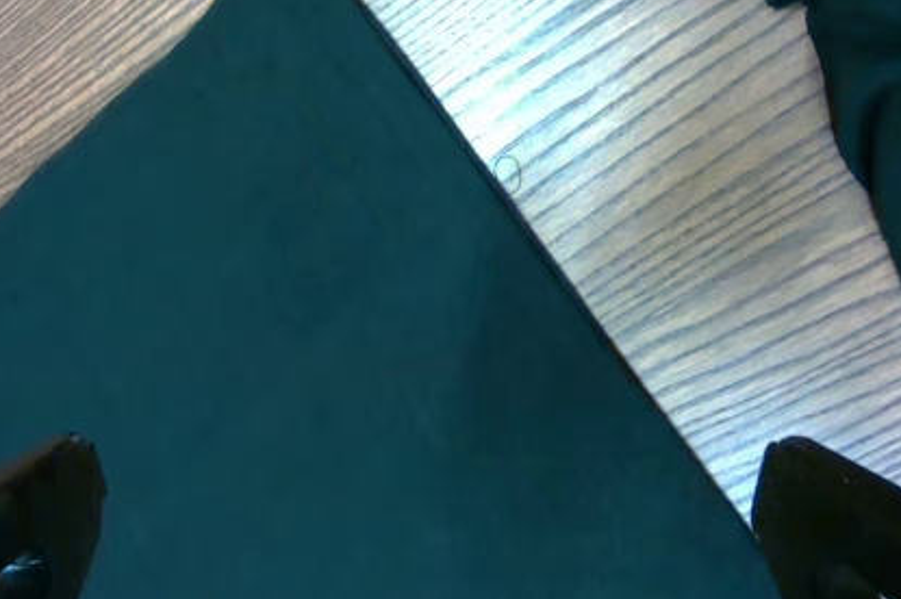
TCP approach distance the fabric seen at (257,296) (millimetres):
193
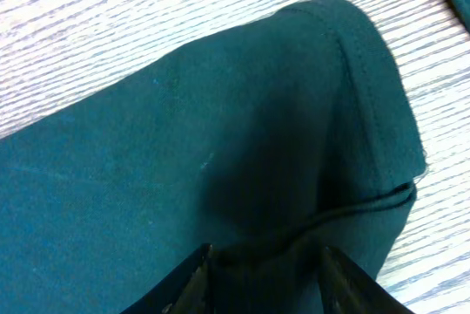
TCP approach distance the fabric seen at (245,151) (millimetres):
39
